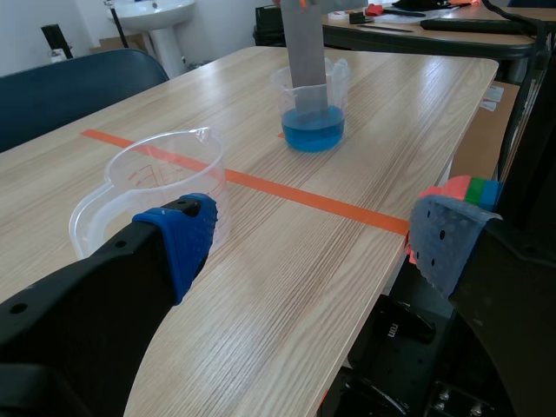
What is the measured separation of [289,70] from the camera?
42.3cm

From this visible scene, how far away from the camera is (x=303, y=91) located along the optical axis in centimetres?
37.0

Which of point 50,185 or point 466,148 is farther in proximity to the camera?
point 466,148

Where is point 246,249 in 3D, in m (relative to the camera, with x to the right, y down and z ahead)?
(-0.031, 0.031, 0.302)

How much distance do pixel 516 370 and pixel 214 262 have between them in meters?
0.24

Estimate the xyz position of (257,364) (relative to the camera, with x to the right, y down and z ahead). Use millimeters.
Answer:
(-15, 96, 217)

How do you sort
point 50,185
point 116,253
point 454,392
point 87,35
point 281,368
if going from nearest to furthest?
point 116,253 < point 281,368 < point 454,392 < point 50,185 < point 87,35

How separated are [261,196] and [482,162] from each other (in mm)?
683

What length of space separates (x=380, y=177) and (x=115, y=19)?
1.99 metres

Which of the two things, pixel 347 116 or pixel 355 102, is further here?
pixel 355 102

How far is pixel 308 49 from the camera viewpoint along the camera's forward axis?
1.209ft

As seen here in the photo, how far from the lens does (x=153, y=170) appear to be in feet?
0.98

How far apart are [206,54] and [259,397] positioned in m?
2.79

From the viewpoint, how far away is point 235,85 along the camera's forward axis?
67.1 cm

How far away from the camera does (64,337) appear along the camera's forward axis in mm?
67

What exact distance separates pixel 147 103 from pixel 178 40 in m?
2.17

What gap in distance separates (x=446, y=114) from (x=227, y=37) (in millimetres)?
2499

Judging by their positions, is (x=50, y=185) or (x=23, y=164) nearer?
(x=50, y=185)

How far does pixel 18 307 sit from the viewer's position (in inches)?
2.58

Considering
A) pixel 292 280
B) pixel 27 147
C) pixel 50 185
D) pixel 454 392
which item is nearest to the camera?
pixel 292 280

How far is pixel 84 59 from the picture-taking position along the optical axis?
0.69 m

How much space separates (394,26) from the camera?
0.82 m

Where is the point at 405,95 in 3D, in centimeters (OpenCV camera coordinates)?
(19.9, -19.0, 54.5)
